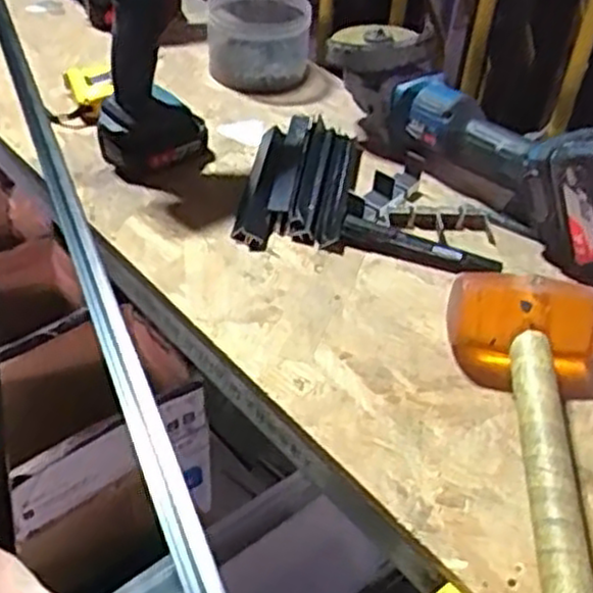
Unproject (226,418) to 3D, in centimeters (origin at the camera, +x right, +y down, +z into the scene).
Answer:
(-9.8, 17.0, 107.6)

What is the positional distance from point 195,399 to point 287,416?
57.7 centimetres

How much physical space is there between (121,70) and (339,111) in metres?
0.245

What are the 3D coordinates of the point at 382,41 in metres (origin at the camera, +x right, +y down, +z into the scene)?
(0.086, -0.255, 0.792)

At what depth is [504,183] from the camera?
27.88 inches

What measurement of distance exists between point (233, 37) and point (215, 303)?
43.1cm

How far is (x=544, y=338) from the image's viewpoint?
0.540 metres

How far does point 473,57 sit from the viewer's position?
2.035 metres

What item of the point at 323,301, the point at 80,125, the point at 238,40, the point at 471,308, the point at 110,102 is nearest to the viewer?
the point at 471,308

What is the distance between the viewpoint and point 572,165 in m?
0.617

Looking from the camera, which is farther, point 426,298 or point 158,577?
point 158,577

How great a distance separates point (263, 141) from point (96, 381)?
1.625 feet

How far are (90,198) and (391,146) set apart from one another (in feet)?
0.997

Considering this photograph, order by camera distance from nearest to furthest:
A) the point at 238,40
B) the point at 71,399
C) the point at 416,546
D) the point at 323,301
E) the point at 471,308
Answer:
the point at 416,546 < the point at 471,308 < the point at 323,301 < the point at 238,40 < the point at 71,399

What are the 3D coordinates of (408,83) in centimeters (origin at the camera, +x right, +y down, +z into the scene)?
(10.7, -20.3, 75.0)

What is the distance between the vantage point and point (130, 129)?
736 mm

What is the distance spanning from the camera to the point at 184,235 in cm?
68.7

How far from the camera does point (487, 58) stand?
6.452 ft

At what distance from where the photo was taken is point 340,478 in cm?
51.5

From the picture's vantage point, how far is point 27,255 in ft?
4.511

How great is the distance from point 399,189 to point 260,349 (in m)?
0.242

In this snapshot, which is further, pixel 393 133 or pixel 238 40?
pixel 238 40

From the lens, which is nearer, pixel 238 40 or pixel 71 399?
pixel 238 40
